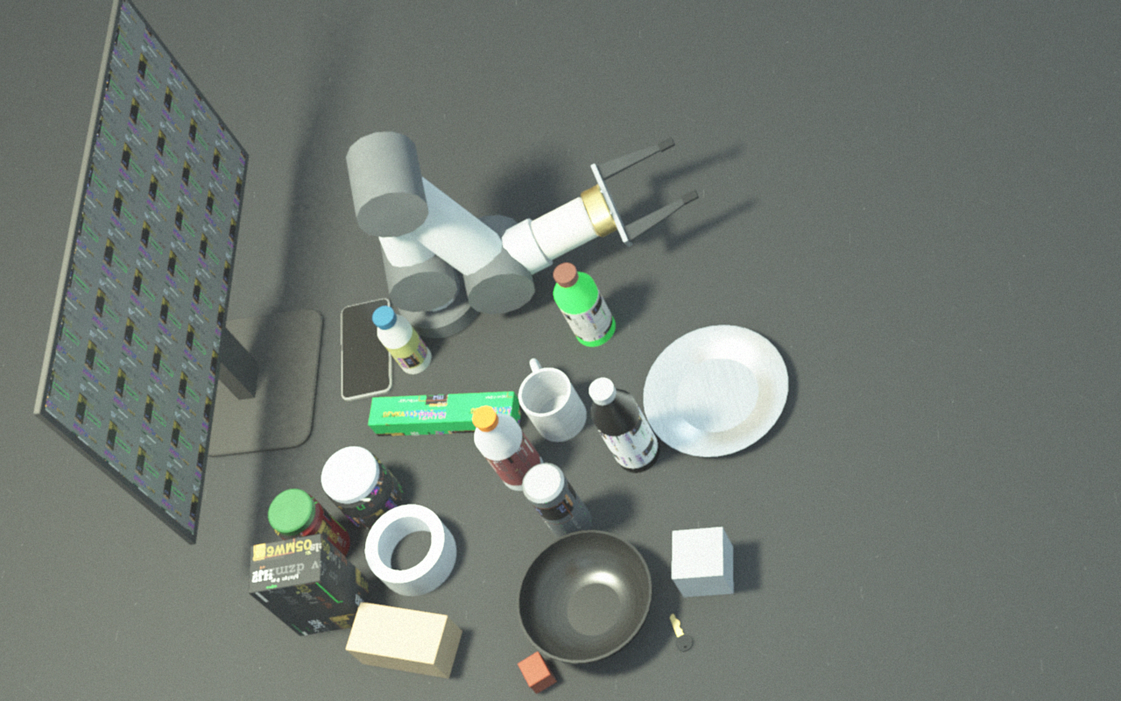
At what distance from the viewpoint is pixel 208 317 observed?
2351 millimetres

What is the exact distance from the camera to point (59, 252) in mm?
2739

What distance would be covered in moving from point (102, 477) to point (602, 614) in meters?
0.789

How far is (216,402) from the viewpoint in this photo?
2.497 metres

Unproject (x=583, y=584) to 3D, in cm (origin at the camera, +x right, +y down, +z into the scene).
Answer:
(2.9, 29.2, 220.2)

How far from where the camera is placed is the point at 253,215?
266.0cm

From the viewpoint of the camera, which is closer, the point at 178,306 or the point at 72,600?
the point at 178,306

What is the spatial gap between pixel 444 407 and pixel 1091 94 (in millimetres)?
954

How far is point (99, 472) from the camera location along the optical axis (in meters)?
2.510

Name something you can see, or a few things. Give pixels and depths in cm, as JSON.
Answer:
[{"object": "bowl", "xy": [584, 597], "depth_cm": 219.3}, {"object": "block", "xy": [537, 672], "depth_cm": 213.5}]

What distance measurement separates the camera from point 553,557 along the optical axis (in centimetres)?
220.1

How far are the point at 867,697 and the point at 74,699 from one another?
104.7 cm

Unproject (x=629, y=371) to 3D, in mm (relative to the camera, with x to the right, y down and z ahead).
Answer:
(91, 28, 2336)

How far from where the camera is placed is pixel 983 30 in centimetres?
243.5

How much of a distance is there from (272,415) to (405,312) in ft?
0.774

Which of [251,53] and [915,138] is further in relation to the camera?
[251,53]

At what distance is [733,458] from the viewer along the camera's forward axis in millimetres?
2230

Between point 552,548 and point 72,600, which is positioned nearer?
point 552,548
